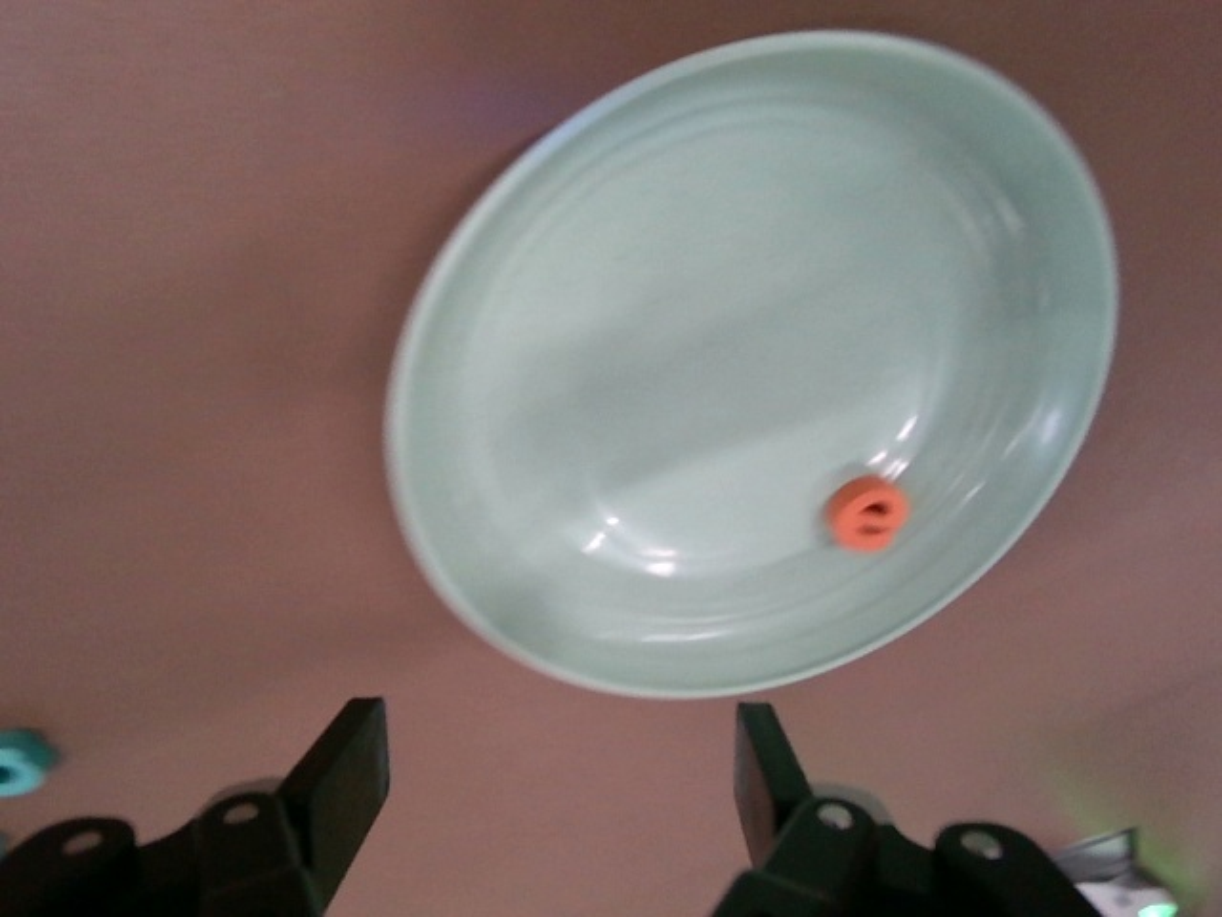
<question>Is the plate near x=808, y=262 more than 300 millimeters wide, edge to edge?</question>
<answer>no</answer>
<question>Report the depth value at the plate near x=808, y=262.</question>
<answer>19.8 centimeters</answer>
